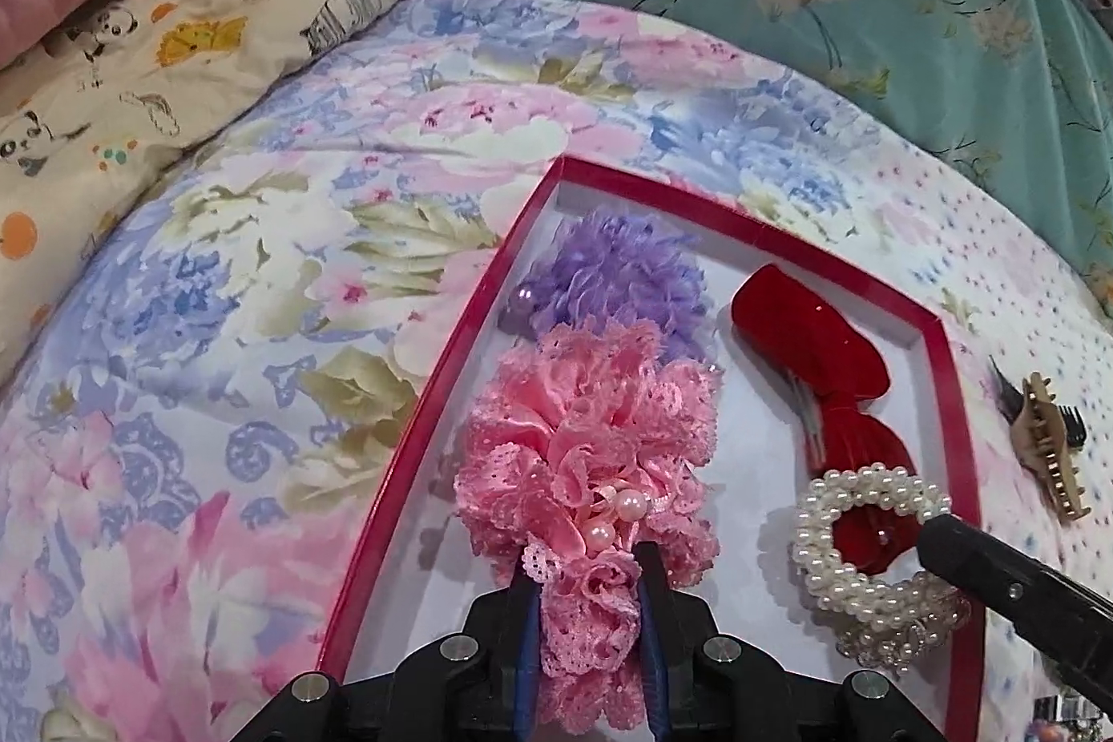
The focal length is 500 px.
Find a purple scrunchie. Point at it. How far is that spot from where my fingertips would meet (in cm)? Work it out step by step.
Where the fingertips would meet: pixel (586, 557), depth ≈ 13.1 cm
Purple scrunchie: pixel (626, 268), depth ≈ 16.6 cm
Ahead = object depth − fingertip depth = 16.6 − 13.1 = 3.5 cm
Right of the fingertips ≈ 1.4 cm
Down from the fingertips ≈ -9.0 cm
Distance = √(ahead² + right² + down²) = √(3.5² + 1.4² + (-9.0)²) = 9.8 cm
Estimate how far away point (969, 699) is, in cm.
12.5
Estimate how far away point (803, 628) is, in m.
0.149
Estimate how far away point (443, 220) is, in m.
0.199
